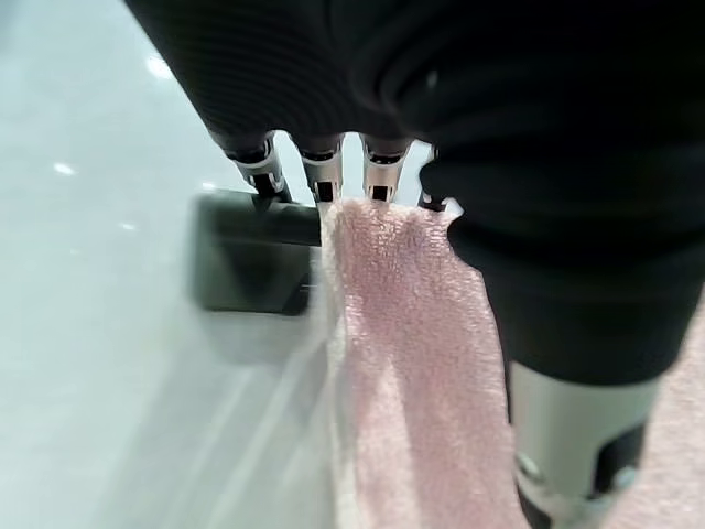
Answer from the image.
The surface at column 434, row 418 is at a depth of 6.7 inches.
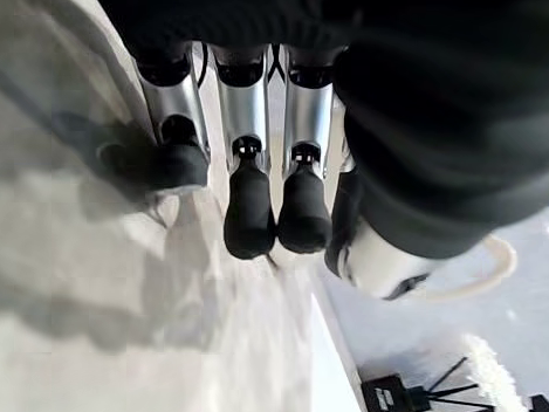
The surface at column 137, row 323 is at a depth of 4.3 inches.
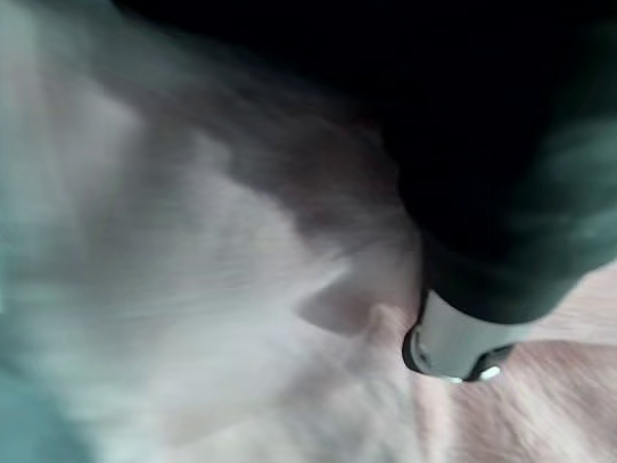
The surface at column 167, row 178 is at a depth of 4.1 inches.
